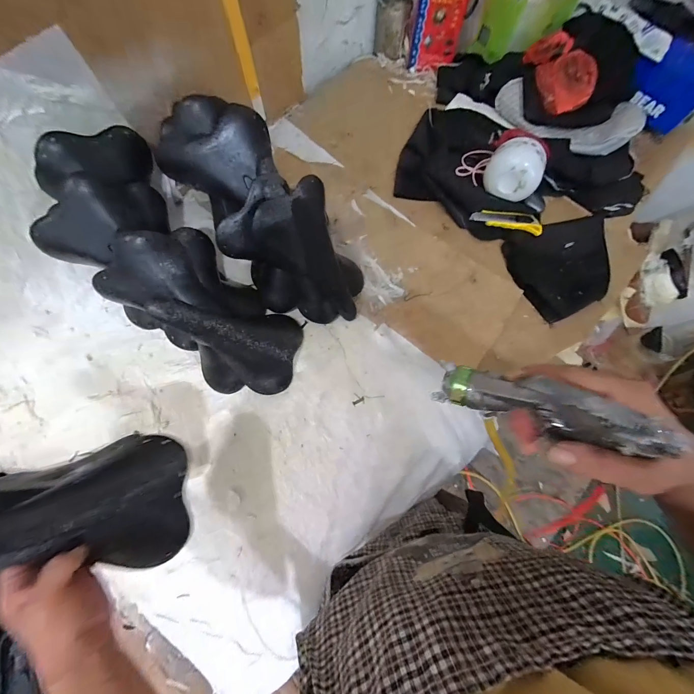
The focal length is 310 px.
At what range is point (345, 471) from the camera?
1.819 ft

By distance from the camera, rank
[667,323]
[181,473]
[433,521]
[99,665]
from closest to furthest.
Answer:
[99,665] < [181,473] < [433,521] < [667,323]

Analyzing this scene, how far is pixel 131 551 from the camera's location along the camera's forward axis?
0.353 m

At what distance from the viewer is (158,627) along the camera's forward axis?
19.57 inches

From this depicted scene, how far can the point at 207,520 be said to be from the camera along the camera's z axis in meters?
0.531

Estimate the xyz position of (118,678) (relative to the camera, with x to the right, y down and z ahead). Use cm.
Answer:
(-21.0, 30.5, 28.9)

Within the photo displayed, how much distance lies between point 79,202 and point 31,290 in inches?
9.93

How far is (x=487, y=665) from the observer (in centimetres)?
18.3

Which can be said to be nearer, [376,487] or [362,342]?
[376,487]

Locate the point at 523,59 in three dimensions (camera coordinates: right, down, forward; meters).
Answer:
(0.398, -0.649, 0.711)

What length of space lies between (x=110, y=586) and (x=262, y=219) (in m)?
0.632

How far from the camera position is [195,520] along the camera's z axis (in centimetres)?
52.9

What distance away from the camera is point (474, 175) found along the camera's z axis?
68.5 cm

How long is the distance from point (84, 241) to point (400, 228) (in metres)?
0.557

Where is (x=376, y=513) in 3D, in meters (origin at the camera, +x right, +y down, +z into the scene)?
(0.051, 0.284, 0.536)

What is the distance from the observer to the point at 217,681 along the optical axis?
48.2cm

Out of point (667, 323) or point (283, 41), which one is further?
point (667, 323)

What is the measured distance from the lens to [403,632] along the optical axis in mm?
215

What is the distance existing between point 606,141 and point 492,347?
0.542 m

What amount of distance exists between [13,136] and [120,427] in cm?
47.5

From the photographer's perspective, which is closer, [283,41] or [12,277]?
[12,277]

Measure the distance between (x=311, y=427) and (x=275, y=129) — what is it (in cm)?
70.4

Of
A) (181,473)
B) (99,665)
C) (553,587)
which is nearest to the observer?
(553,587)
